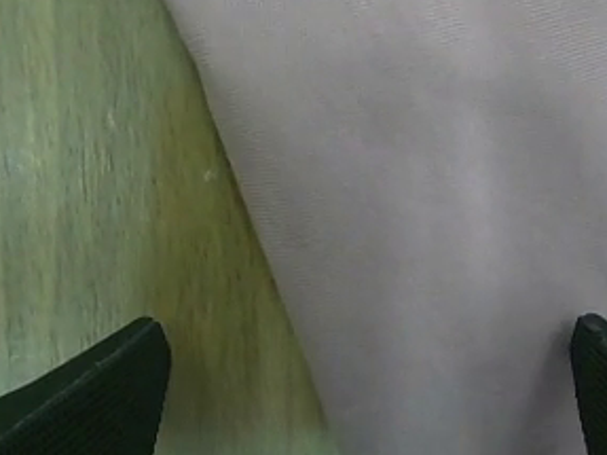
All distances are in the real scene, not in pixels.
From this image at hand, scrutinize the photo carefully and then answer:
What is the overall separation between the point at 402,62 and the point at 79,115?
58 millimetres

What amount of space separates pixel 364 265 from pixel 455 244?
0.058ft

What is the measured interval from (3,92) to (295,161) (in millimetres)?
52

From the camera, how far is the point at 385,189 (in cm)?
15.4

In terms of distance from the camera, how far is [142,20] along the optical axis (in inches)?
5.81

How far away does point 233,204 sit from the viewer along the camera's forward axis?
0.155 metres

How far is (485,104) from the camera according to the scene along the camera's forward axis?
150 mm

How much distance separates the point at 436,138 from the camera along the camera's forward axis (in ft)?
0.498

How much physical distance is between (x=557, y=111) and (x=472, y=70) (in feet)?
0.057

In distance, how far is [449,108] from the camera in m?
0.151

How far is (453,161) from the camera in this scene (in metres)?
0.153

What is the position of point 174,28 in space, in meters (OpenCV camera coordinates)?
(-0.022, -0.035, 0.148)

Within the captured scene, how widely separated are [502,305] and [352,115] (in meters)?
0.046

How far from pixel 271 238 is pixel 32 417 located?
0.063m

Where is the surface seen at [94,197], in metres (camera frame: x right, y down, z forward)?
(-0.037, -0.005, 0.154)

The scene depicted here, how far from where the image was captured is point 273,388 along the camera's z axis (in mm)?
163

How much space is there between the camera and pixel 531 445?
0.164m

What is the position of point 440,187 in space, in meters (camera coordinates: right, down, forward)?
(0.026, -0.008, 0.154)
